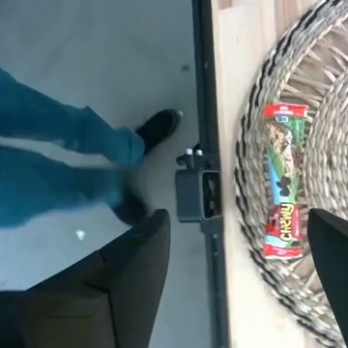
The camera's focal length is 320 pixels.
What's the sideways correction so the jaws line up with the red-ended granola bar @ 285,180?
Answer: 0.047 m right or so.
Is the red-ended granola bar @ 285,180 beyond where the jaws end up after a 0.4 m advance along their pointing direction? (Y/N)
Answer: N
